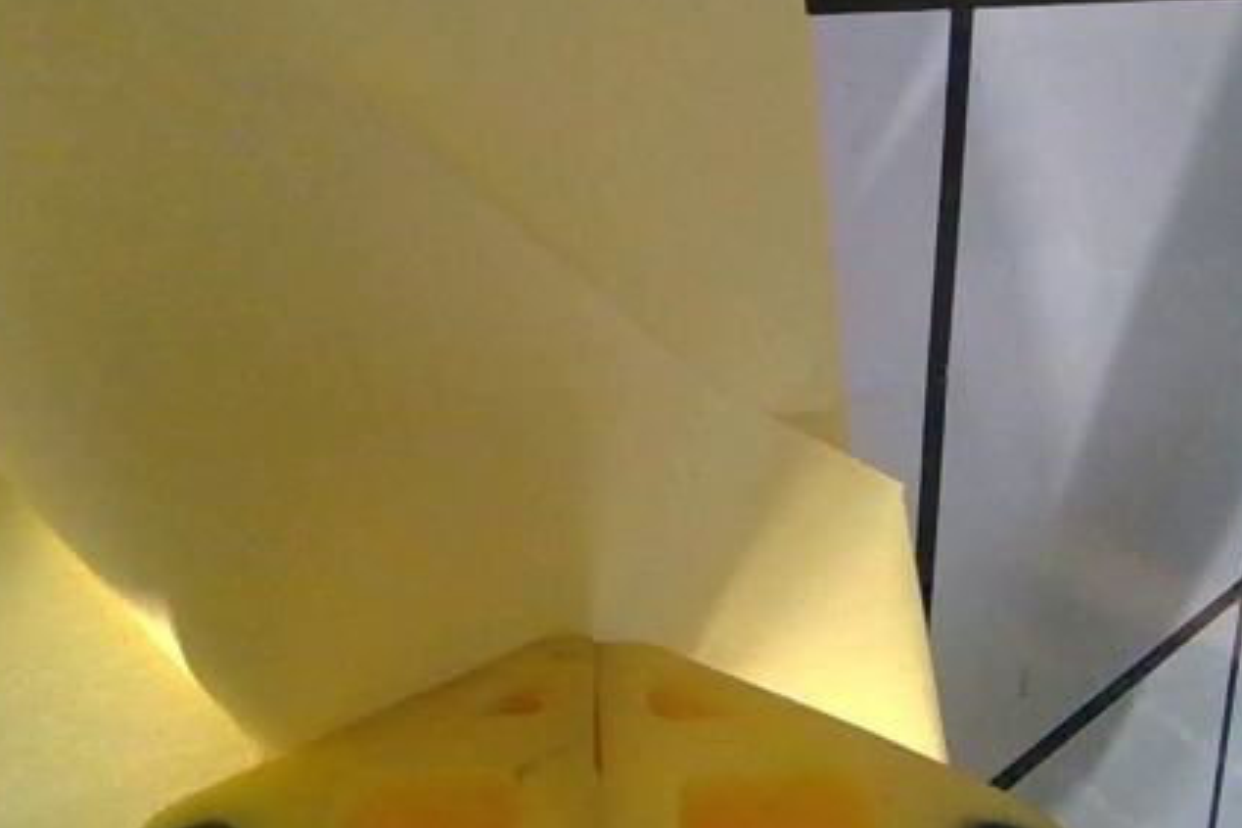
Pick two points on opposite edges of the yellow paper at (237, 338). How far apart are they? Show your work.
True span: about 3.1 cm
Edge pixels: (71, 539), (407, 135)
Span in the image = sqrt((407 - 71)^2 + (539 - 135)^2) = 525 px
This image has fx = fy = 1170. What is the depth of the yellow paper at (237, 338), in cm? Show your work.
Depth = focal length * true span / span in the image = 1170 * 3.1 / 525 = 6.9 cm
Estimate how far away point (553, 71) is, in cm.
8.2
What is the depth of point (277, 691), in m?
0.07
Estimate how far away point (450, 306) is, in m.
0.08
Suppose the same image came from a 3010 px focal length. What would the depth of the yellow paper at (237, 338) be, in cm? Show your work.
Depth = focal length * true span / span in the image = 3010 * 3.1 / 525 = 17.8 cm
